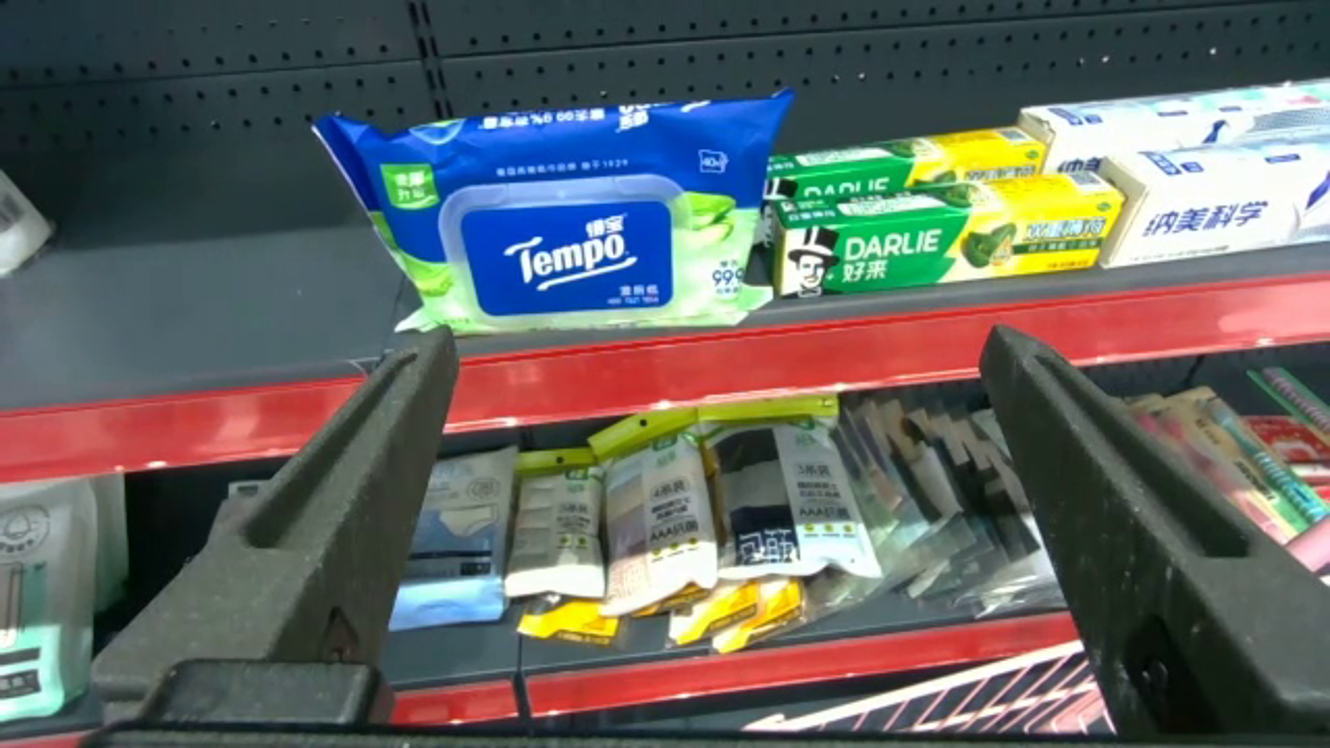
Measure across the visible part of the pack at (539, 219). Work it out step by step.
Real size ≈ 18.9 cm
Edges: (376, 228), (760, 207)
Size in the image = √((760 - 376)² + (228 - 207)²) = 385 px
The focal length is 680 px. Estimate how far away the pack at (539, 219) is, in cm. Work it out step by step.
Depth = focal length · real size / size in the image = 680 · 18.9 / 385 = 33.4 cm
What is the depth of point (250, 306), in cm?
40.5
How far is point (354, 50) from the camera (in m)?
0.517
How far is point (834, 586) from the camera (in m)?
0.715
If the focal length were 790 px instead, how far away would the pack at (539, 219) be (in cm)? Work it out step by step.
Depth = focal length · real size / size in the image = 790 · 18.9 / 385 = 38.8 cm
